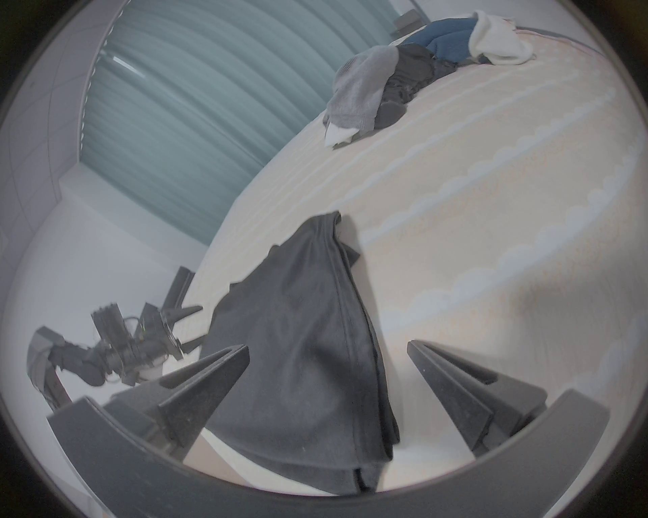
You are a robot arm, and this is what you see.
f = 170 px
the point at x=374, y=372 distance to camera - 0.088 meters
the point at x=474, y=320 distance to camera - 0.069 meters
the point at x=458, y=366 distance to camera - 0.057 meters
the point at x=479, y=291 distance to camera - 0.074 meters
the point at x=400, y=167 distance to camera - 0.164 meters
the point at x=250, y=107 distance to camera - 1.055 meters
